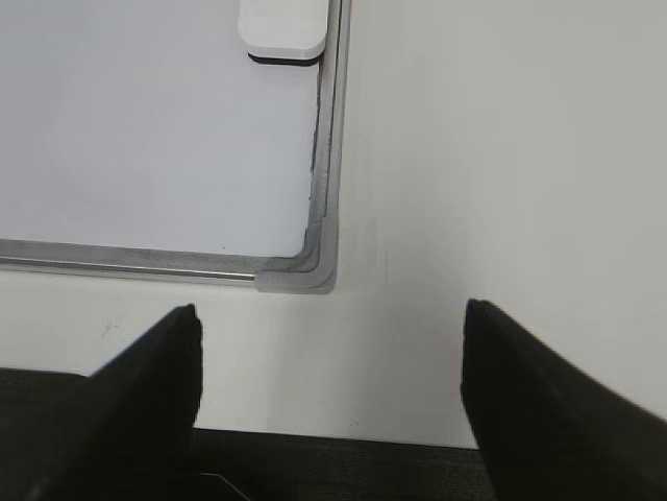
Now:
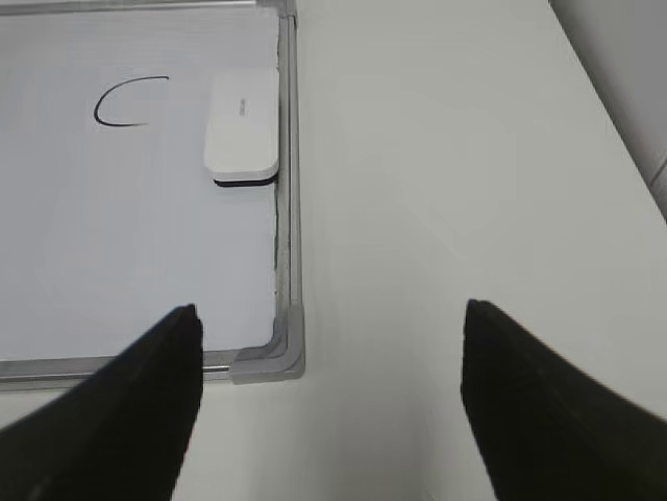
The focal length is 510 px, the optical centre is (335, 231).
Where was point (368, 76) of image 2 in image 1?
out of view
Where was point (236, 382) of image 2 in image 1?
[261, 290]
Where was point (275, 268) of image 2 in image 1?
[312, 170]
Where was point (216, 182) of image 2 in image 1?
[251, 56]
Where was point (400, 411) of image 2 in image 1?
[431, 343]
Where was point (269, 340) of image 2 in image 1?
[299, 252]
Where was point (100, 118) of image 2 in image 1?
out of view
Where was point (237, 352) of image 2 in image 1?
[264, 260]
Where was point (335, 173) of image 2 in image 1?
[390, 59]
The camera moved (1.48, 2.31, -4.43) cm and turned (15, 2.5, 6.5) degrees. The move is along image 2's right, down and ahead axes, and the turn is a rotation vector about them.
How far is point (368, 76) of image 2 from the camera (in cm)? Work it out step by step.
Match in image 1: out of view, so can't triangulate
Depth ≈ 52.0 cm
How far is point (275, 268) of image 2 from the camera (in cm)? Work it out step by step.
Match in image 1: (312, 170)
Lens distortion: small
Corrected for the turn = (312, 170) rotated by (-15, -2.5, -6.5) degrees = (290, 308)
Parallax in y = 308 − 268 = 40 px
Pixels from centre = 308 − 231 = 77 px
Depth = (focal length × move down − pixels from centre × move ahead) / parallax = (510 × 2.31 − 77 × (-4.43)) / 40 = (1178.1 − (-341.11)) / 40 = 1519.21 / 40 = 38.0 cm
